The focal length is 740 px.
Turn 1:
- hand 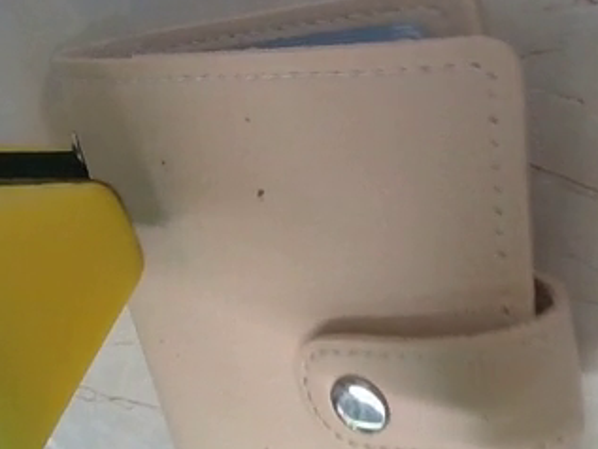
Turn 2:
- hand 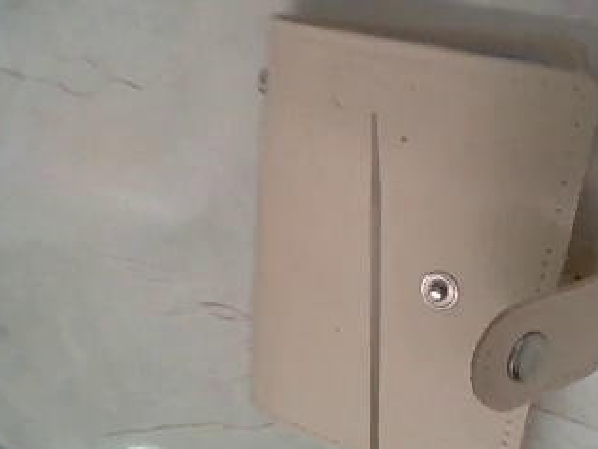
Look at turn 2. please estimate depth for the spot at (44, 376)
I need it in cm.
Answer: 27.9 cm
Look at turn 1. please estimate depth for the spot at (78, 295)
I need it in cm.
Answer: 10.5 cm
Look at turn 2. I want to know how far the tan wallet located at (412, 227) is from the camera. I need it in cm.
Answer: 16.3 cm
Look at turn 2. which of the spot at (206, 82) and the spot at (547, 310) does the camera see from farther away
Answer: the spot at (206, 82)
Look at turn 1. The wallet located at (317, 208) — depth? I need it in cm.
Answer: 10.5 cm
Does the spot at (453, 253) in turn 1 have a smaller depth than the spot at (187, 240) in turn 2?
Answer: yes
